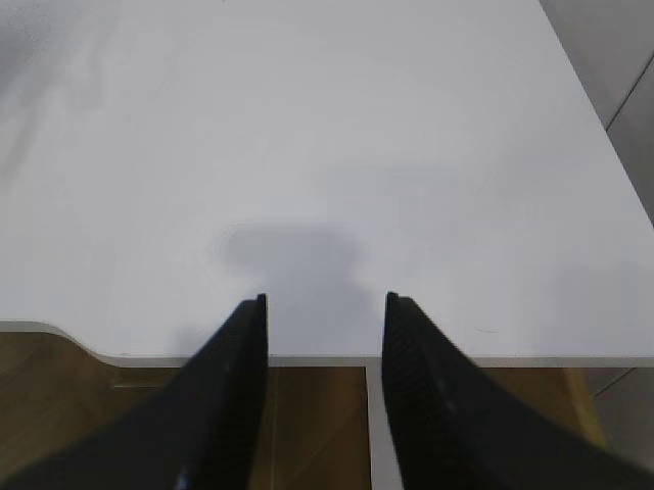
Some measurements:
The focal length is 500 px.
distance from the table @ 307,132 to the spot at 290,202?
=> approx. 8.2 centimetres
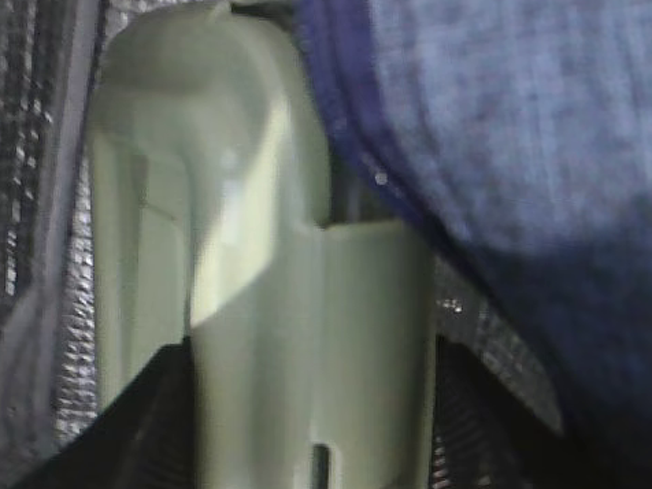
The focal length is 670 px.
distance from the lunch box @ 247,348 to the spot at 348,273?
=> approx. 1.8 centimetres
